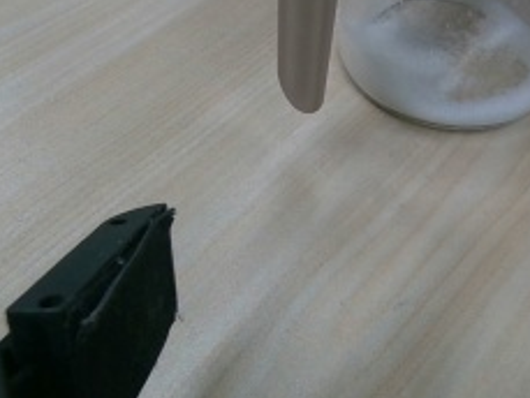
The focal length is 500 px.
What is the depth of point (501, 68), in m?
0.17
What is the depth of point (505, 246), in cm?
14.5
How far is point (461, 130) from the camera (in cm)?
16.9
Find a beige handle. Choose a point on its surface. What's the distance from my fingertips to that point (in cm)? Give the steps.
Where the fingertips would meet: at (367, 227), depth ≈ 11.4 cm
Beige handle: at (308, 49), depth ≈ 12.6 cm
Ahead = object depth - fingertip depth = 12.6 - 11.4 = 1.2 cm
Right of the fingertips ≈ -1.3 cm
Down from the fingertips ≈ -4.4 cm
Distance = √(ahead² + right² + down²) = √(1.2² + (-1.3)² + (-4.4)²) = 4.7 cm
